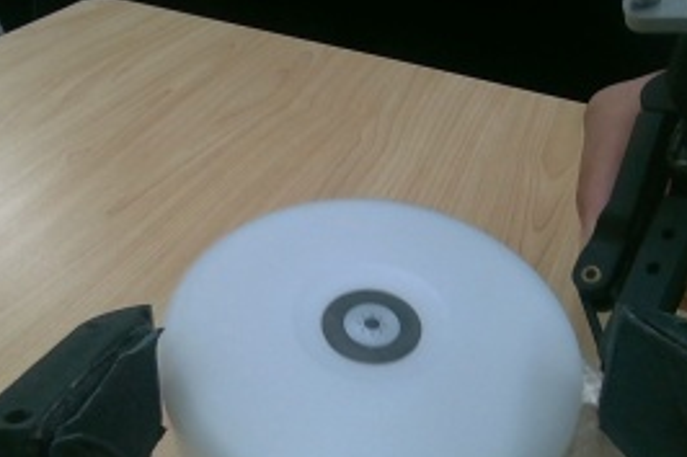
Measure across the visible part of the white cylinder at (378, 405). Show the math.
True span ≈ 6.4 cm
Opposite edges: (166, 405), (577, 405)
Span in pixels = 577 − 166 = 411 px
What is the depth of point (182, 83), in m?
0.42
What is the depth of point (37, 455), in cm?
6.3
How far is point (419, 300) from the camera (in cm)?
11.2
